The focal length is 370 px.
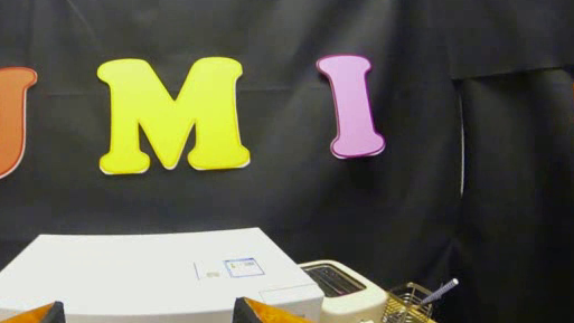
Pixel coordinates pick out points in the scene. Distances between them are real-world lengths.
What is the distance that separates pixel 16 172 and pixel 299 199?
2.080 ft

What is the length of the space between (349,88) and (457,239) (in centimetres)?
65.5

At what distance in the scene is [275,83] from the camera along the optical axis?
2.722 feet

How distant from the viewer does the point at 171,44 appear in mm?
728

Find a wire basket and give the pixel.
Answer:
(407, 311)

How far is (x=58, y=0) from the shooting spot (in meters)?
0.603

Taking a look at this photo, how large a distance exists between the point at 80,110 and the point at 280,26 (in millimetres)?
531

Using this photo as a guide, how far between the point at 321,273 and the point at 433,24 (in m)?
0.921

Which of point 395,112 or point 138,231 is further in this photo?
point 395,112

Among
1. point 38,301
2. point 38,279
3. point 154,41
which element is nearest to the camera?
point 38,301

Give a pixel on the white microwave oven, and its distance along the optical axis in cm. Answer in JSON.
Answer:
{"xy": [142, 311], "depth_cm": 29.3}

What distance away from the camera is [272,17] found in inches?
32.71

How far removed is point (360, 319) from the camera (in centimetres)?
46.5

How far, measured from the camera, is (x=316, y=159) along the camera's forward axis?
2.804 feet

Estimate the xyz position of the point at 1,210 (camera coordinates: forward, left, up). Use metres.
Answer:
(0.551, 0.567, -0.125)

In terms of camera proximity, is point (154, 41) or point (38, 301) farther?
point (154, 41)

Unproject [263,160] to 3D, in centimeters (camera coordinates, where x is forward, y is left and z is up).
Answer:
(81.1, 5.3, 0.3)

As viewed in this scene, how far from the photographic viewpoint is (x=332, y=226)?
0.880m

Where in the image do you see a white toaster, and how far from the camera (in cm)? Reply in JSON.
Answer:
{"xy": [345, 292], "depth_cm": 52.0}

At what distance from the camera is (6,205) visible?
0.557 metres
